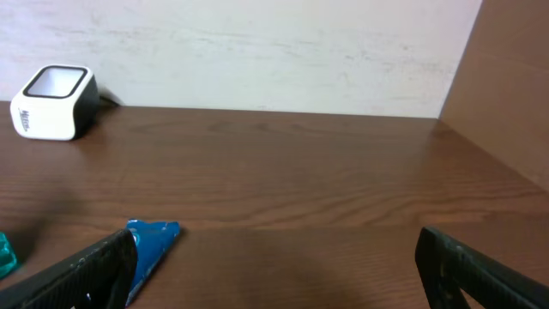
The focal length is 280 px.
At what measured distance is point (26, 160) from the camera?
386 millimetres

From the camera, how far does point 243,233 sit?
31.2 cm

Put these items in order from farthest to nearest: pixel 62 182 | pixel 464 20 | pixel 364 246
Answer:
pixel 464 20
pixel 62 182
pixel 364 246

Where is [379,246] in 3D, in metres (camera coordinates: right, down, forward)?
(0.122, 0.106, 0.314)

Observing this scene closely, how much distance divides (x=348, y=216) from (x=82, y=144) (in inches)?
16.27

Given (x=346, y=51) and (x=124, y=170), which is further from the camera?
(x=346, y=51)

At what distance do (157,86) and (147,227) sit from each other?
369mm

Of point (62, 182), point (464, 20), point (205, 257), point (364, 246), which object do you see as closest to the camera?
point (205, 257)

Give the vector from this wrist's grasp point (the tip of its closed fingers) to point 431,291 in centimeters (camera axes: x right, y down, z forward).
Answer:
(5.1, 0.9, -0.7)

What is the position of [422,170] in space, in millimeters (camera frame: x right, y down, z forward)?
(257, 29, 473)

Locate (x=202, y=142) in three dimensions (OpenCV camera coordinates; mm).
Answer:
(-119, -19, 479)

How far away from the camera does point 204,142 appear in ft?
1.564

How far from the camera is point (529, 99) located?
0.490 m

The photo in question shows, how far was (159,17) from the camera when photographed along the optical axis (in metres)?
0.499

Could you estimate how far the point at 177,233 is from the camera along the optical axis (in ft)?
0.944

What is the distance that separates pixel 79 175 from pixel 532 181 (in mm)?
720

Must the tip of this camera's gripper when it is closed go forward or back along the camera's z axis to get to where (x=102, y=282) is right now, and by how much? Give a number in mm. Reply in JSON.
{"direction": "back", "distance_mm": 19}

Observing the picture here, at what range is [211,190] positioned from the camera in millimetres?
371

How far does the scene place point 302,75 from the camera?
59.3 centimetres

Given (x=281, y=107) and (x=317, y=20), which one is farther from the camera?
(x=281, y=107)

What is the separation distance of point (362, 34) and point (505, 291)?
23.37 inches

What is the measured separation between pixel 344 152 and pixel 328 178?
0.308 feet

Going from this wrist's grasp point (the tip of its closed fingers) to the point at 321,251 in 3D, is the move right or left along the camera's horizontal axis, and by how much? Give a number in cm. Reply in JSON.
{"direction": "right", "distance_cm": 5.4}

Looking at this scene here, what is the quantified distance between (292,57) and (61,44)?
429mm

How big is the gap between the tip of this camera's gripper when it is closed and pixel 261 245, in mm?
214

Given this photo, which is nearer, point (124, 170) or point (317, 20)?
point (124, 170)

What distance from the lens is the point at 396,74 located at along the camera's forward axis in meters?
0.626
